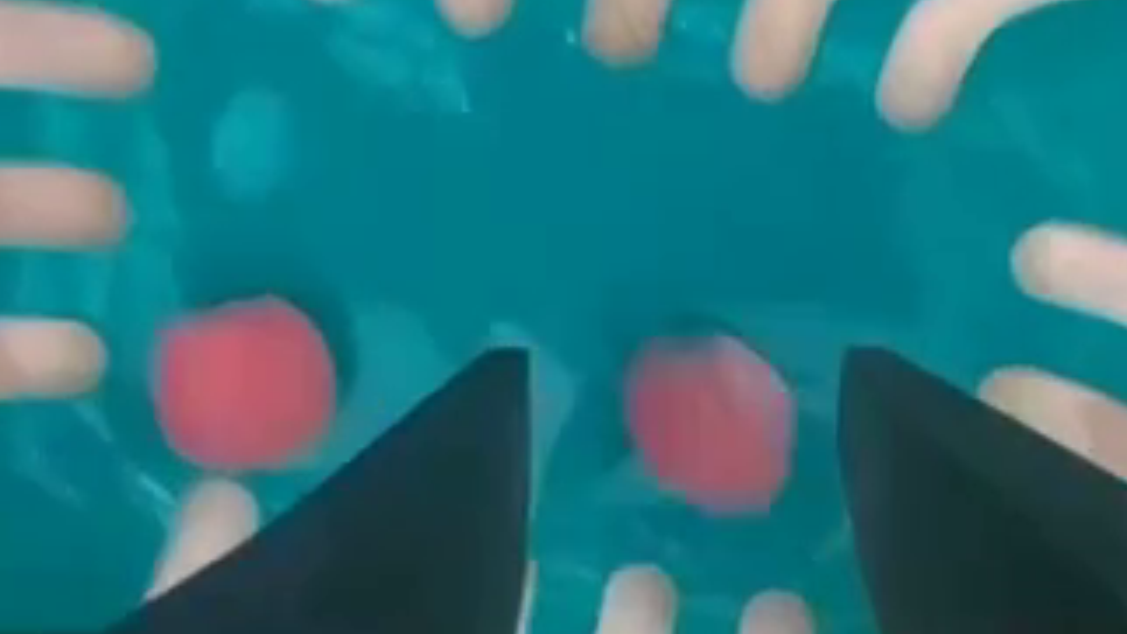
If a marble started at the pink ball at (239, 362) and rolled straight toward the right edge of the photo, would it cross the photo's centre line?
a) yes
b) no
a
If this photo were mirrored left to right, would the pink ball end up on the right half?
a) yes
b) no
a
